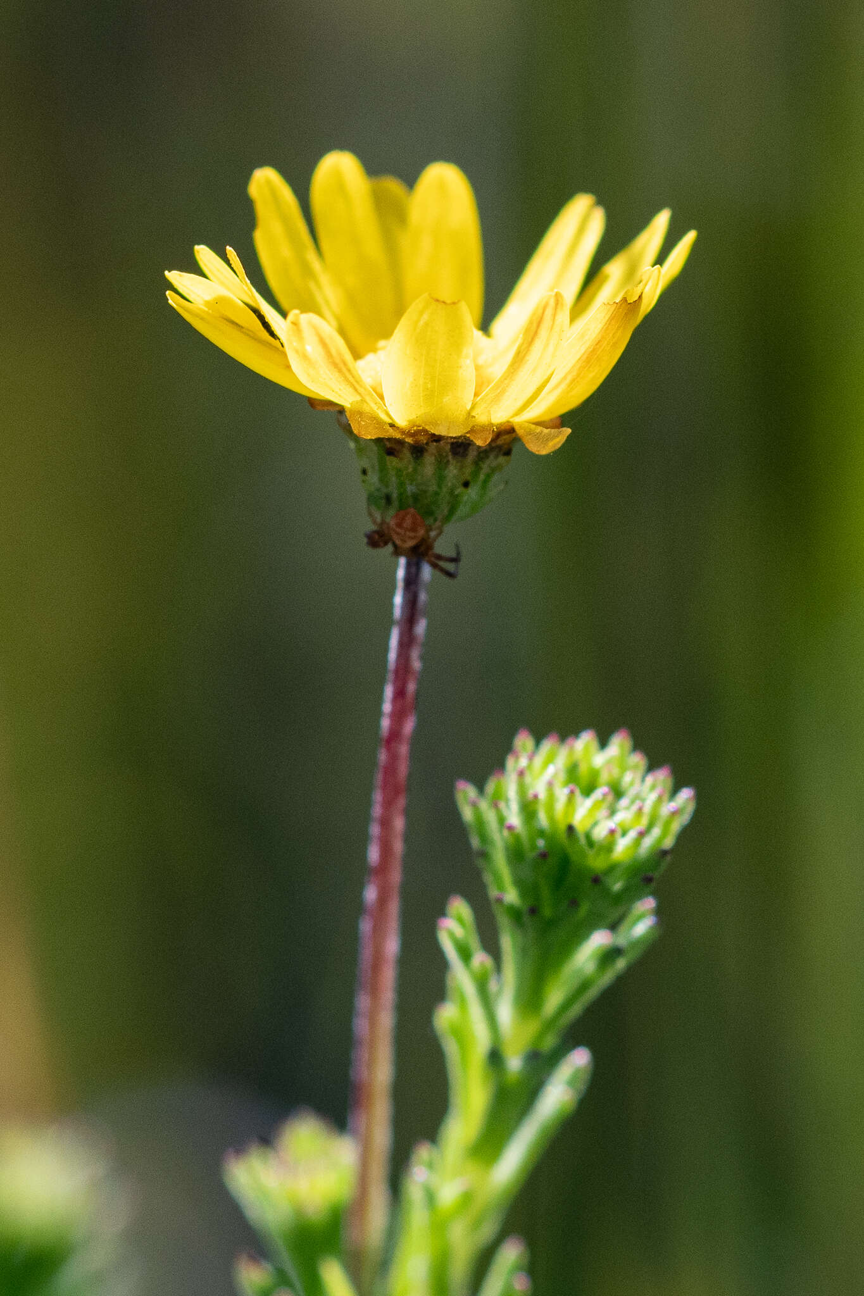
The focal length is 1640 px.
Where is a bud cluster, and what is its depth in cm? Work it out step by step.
Location: (573, 821)
Opposite edges: (471, 841), (692, 795)
Apparent span = sqrt((692 - 471)**2 + (841 - 795)**2) = 226 px
Actual span ~ 1.2 cm
Distance from the camera = focal length * actual span / apparent span = 1640 * 1.2 / 226 = 8.7 cm
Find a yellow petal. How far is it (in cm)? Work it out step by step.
Location: (354, 249)
Opposite edges: (333, 153), (375, 345)
Apparent span = sqrt((375 - 333)**2 + (345 - 153)**2) = 197 px
Actual span ~ 1.2 cm
Distance from the camera = focal length * actual span / apparent span = 1640 * 1.2 / 197 = 10.0 cm
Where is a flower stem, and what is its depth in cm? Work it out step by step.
Location: (385, 931)
Opposite edges: (364, 1288), (406, 562)
Apparent span = sqrt((406 - 364)**2 + (1288 - 562)**2) = 727 px
Actual span ~ 4.0 cm
Distance from the camera = focal length * actual span / apparent span = 1640 * 4.0 / 727 = 9.0 cm
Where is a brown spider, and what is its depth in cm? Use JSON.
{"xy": [412, 539], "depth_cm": 8.6}
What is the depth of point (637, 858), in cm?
8.7
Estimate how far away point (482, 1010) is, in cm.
9.4
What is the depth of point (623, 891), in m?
0.088
